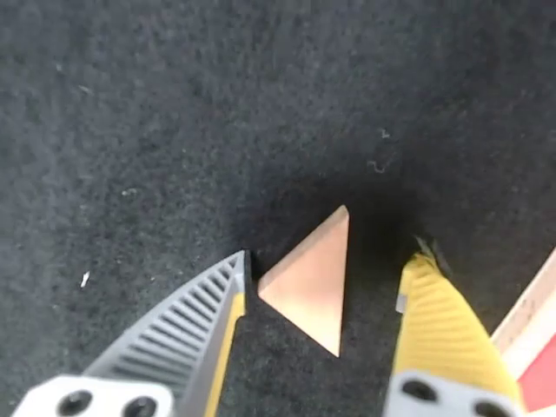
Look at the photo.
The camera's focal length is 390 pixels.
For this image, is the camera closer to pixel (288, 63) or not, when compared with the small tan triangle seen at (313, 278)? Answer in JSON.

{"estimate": true}

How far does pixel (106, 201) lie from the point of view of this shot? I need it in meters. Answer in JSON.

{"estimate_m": 0.099}

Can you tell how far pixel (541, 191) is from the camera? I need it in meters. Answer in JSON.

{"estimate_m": 0.107}

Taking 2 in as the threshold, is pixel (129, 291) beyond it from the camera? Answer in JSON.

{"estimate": true}

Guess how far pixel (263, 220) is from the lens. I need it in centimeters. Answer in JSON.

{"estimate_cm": 10.6}

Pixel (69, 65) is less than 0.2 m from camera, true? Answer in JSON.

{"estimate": true}

